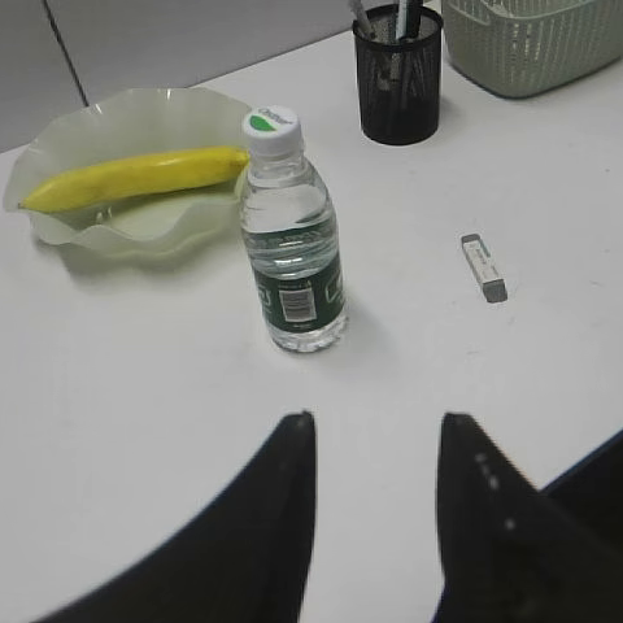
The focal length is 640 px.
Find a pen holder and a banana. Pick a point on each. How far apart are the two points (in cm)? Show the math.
Pen holder: at (400, 72), depth ≈ 56.1 cm
Banana: at (166, 171), depth ≈ 54.3 cm
Offset in the image plane ≈ 21.9 cm
Depth offset = 56.1 − 54.3 = 1.8 cm
Distance = √(offset in the image plane² + depth offset²) = √(21.9² + 1.8²) = 22.0 cm
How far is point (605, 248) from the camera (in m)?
0.499
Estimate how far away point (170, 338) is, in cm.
46.4
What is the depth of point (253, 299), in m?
0.486
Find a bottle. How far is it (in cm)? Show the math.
Location: (287, 214)
Edges: (244, 240), (336, 217)
Span in pixels = √((336 − 244)² + (240 − 217)²) = 95 px
Physical span ≈ 5.7 cm
Depth = focal length × physical span / span in pixels = 640 × 5.7 / 95 = 38.4 cm
